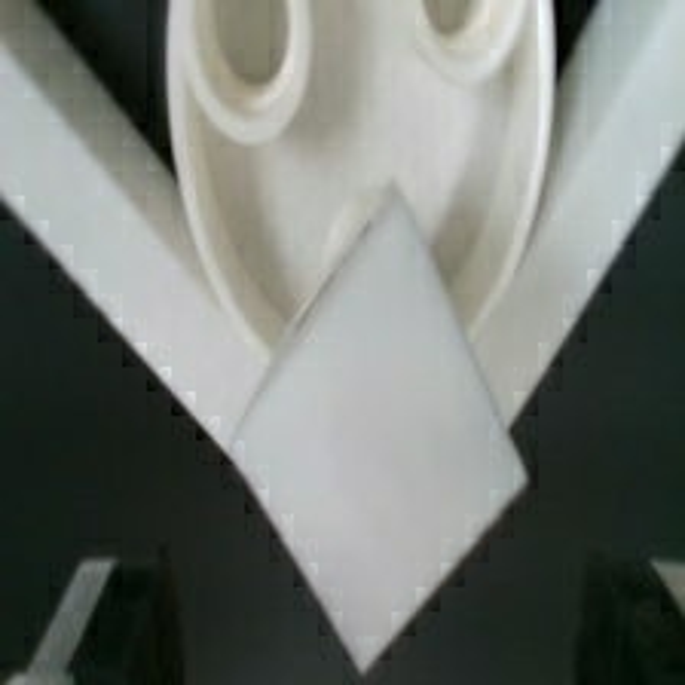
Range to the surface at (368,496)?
Close to 8.2 centimeters.
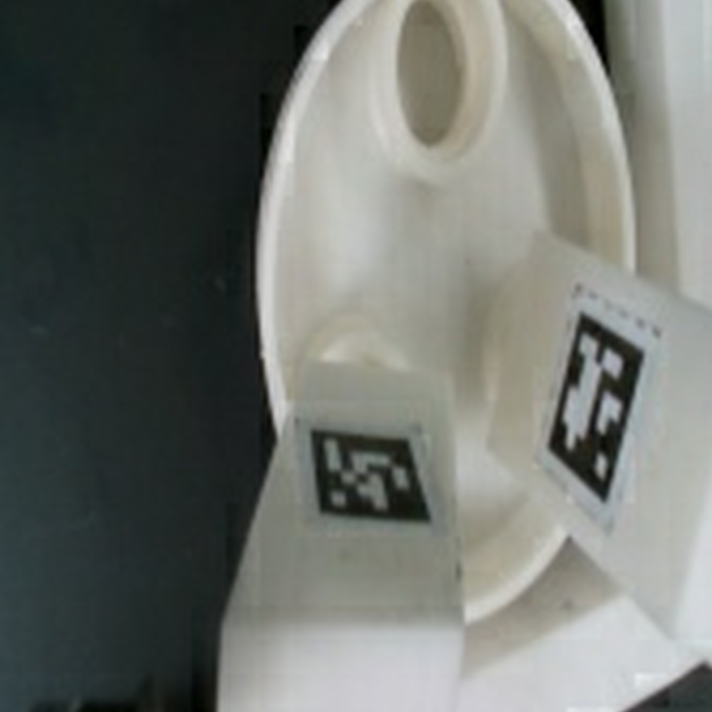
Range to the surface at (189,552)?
Close to 20.2 centimeters.
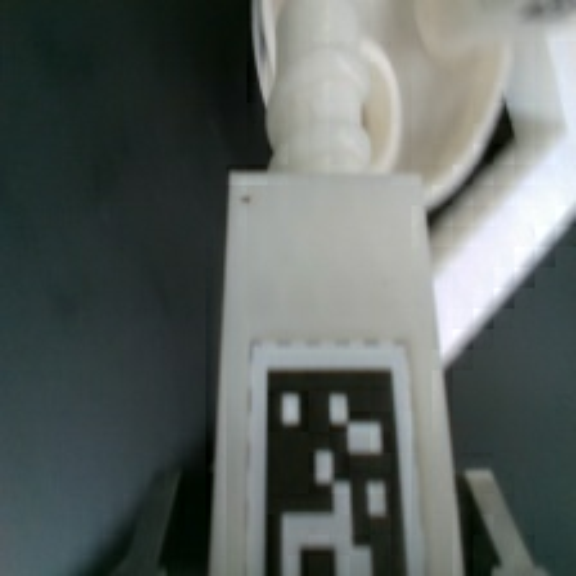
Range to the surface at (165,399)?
Close to 16.8 centimeters.
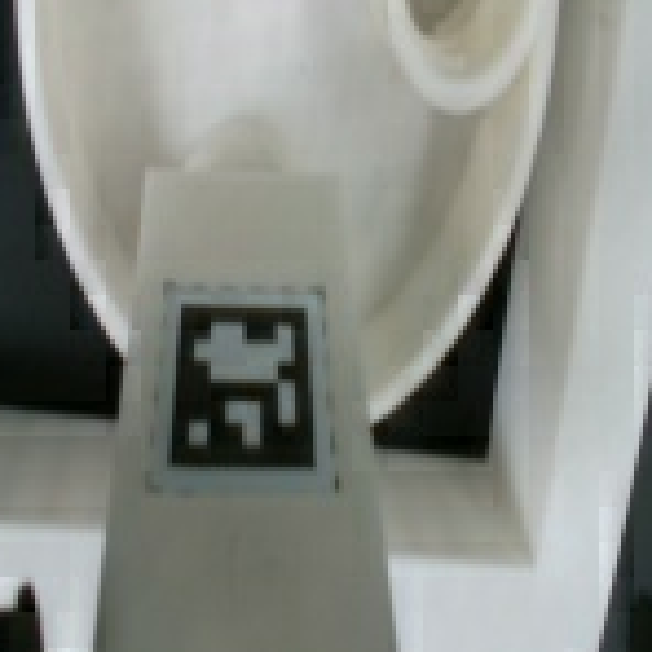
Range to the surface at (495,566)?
Close to 16.2 centimeters.
